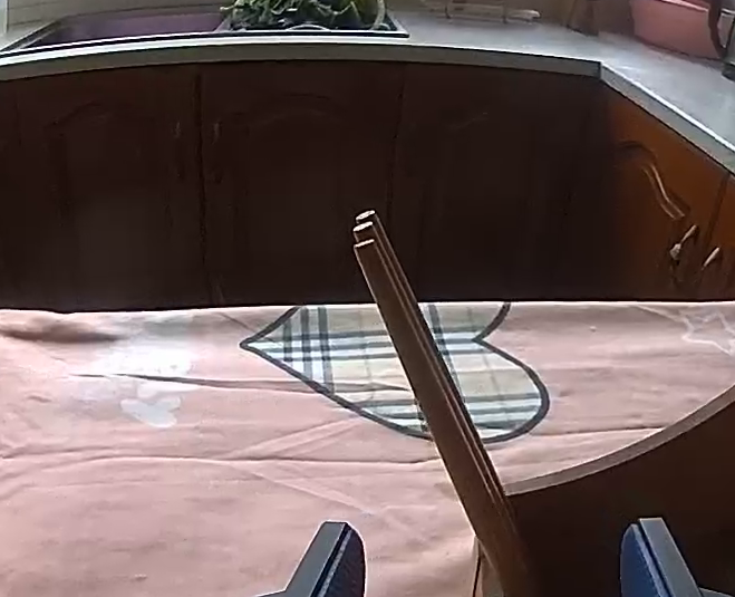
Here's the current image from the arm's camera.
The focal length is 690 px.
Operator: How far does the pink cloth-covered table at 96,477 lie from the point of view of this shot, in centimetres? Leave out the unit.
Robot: 34.5
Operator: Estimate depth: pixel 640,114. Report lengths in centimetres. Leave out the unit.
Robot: 101.8
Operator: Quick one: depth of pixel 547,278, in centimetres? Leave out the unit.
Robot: 138.0
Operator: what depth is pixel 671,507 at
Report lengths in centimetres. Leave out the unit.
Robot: 15.7
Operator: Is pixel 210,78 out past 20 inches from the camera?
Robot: yes
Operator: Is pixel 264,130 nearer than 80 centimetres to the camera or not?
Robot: no
